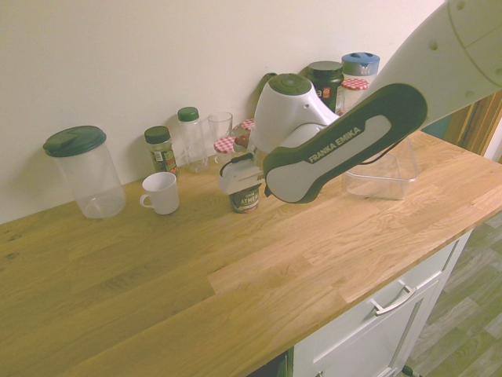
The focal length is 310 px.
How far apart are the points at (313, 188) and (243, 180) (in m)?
0.219
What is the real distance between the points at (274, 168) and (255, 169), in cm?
16.6
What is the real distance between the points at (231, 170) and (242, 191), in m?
0.100
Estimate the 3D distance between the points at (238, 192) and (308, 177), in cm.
27.2
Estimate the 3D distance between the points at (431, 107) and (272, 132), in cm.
25.3
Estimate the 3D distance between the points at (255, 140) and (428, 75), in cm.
31.0
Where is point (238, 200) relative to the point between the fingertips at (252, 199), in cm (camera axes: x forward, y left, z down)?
-5.7, 3.1, 0.2
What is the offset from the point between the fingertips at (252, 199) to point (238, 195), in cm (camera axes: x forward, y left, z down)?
-7.7, 3.0, -1.0
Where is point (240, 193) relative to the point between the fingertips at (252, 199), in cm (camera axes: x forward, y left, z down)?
-8.2, 2.7, -1.5
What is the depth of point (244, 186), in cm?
65.5
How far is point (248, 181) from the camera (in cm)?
64.4
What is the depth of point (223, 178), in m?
0.617
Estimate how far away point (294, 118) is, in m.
0.499
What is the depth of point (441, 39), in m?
0.303
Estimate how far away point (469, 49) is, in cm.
29.2
